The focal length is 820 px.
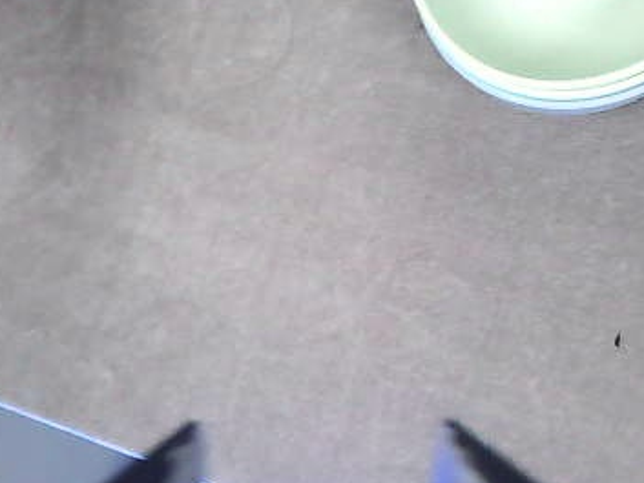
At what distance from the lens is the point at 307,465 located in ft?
1.305

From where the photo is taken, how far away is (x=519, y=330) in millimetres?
383

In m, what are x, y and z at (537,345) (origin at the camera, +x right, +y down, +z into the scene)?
(0.100, 0.048, 0.380)

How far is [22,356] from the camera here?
0.450m

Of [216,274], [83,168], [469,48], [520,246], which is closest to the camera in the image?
[469,48]

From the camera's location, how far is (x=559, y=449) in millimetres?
369

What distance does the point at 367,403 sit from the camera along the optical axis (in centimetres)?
39.6

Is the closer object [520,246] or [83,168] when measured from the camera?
[520,246]

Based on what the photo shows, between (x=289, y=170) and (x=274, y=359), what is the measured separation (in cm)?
9.9

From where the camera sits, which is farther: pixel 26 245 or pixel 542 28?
pixel 26 245

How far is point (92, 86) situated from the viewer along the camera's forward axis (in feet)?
1.541

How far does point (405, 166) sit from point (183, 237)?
0.405 feet

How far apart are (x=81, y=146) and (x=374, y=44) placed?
0.173 meters

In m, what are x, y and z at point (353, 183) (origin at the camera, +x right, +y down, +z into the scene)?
(0.016, -0.030, 0.419)

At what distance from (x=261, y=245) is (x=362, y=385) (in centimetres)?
9.0

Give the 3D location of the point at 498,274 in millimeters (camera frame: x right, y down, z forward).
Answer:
(84, 16, 391)

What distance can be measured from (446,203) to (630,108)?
9.5cm

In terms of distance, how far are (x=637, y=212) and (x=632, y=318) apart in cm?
4.9

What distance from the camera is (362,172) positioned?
1.373 ft

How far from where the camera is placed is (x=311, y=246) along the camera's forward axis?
1.372 ft

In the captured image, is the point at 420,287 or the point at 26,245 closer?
the point at 420,287

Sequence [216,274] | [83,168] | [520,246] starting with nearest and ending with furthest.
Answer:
[520,246]
[216,274]
[83,168]

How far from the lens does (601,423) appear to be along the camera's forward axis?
36.6 centimetres
